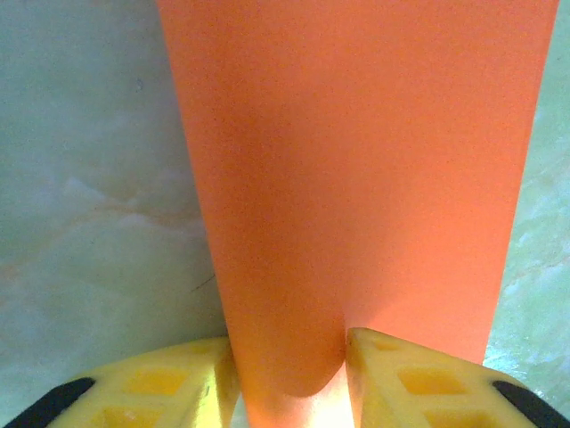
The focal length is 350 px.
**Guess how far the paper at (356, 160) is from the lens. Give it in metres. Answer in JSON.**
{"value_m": 0.078}

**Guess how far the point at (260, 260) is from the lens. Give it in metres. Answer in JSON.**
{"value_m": 0.078}

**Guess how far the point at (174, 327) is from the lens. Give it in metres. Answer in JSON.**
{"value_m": 0.082}

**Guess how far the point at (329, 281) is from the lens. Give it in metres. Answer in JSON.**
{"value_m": 0.087}

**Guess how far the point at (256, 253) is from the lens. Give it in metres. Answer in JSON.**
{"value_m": 0.077}

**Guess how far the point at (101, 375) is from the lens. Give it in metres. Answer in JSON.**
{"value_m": 0.066}

